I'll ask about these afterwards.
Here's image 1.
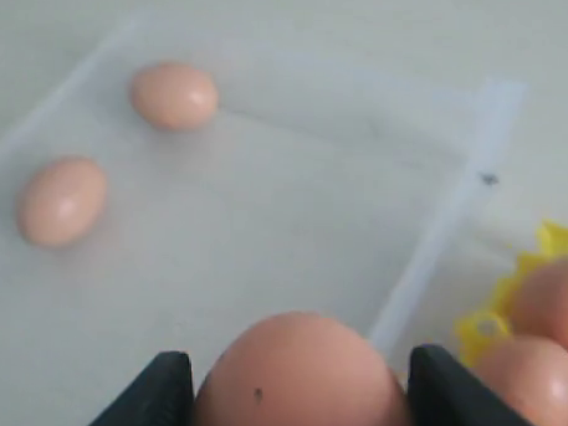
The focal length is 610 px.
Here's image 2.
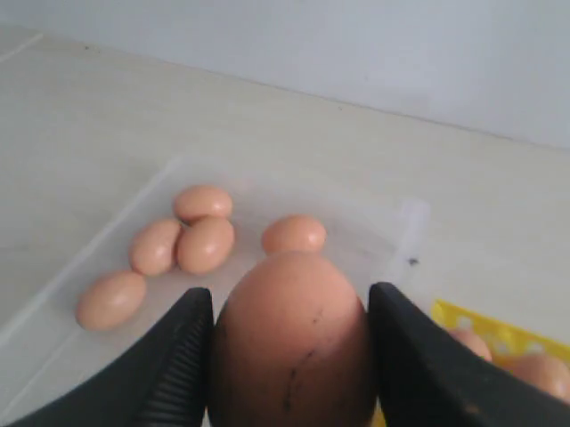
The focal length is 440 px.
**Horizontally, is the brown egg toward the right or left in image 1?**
left

